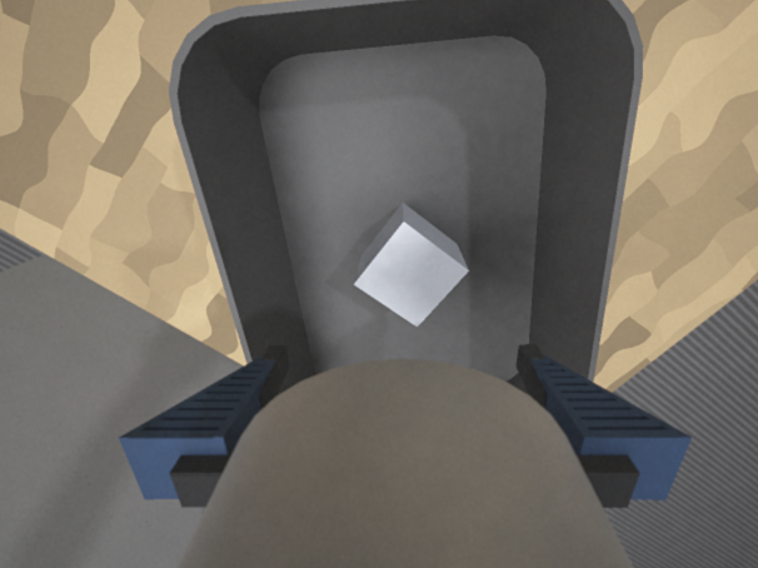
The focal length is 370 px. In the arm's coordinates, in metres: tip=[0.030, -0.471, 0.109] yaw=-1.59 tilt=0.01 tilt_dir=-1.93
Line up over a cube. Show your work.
Cube: at (410, 265)
Going straight down, the gripper lands at: (401, 283)
Error right in the picture: about 0.006 m
Error up in the picture: about 0.010 m
Picture right, in the arm's axes = (cos(yaw), sin(yaw)) = (cos(-1.59), sin(-1.59)) = (-0.019, -1.000)
Picture up, in the arm's axes = (-sin(yaw), cos(yaw)) = (1.000, -0.019)
Move = error right * picture right + error up * picture up = 0.006 * (-0.019, -1.000) + 0.010 * (1.000, -0.019) = (0.010, -0.006) m
Goal = tip + move = (0.030, -0.471) + (0.010, -0.006) = (0.040, -0.477) m
Length of the move = sqrt(0.010^2 + (-0.006)^2) = 0.012 m
Already lined up (within 0.02 m)? 0.012 < 0.02, so yes
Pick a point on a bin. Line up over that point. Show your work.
Bin: at (427, 133)
Going straight down, the gripper lands at: (401, 283)
Error right in the picture: about 0.016 m
Error up in the picture: about 0.073 m
Picture right, in the arm's axes = (cos(yaw), sin(yaw)) = (cos(-1.59), sin(-1.59)) = (-0.019, -1.000)
Picture up, in the arm's axes = (-sin(yaw), cos(yaw)) = (1.000, -0.019)
Move = error right * picture right + error up * picture up = 0.016 * (-0.019, -1.000) + 0.073 * (1.000, -0.019) = (0.073, -0.017) m
Goal = tip + move = (0.030, -0.471) + (0.073, -0.017) = (0.103, -0.488) m
Length of the move = sqrt(0.073^2 + (-0.017)^2) = 0.075 m
Already lined up (within 0.02 m)? 0.075 >= 0.02, so no
